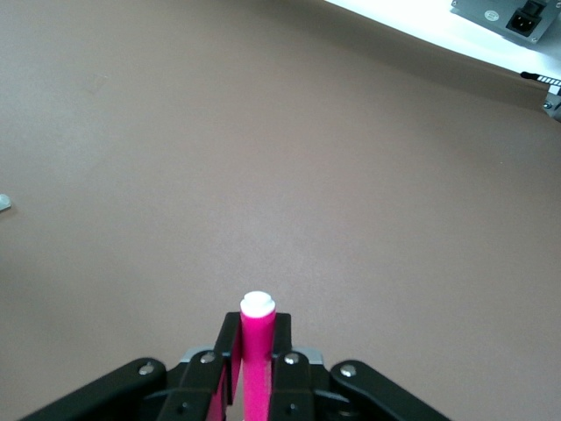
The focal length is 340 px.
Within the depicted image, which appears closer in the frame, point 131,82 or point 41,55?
point 131,82

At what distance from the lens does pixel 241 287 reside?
33.3 cm

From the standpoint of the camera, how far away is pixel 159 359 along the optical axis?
310 mm

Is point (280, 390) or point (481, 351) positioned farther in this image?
point (481, 351)

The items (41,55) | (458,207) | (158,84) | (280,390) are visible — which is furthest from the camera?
(41,55)

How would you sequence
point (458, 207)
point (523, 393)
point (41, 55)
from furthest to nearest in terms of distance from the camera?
point (41, 55) > point (458, 207) > point (523, 393)

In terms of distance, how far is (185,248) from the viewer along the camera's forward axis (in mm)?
351

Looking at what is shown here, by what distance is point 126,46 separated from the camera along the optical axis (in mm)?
474

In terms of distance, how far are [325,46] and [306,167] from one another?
0.190m

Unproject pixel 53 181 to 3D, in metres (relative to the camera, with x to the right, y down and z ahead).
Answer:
(-0.266, -0.035, 0.391)

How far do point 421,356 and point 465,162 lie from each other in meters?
0.213

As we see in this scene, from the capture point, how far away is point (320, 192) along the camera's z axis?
36.9 centimetres

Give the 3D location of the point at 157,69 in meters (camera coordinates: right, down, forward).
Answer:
(-0.169, -0.191, 0.454)

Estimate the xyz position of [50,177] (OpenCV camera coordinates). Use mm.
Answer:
(-272, -40, 394)

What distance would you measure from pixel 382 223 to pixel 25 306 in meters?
0.370

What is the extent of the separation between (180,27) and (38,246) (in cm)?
34.6

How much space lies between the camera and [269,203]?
1.204 ft

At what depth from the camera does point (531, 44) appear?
1.435ft

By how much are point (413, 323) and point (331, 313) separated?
0.075 metres

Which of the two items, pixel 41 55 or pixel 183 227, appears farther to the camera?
pixel 41 55

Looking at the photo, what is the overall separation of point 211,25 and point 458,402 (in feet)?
1.750

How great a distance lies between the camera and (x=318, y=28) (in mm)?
469

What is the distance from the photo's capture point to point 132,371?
10.8 centimetres
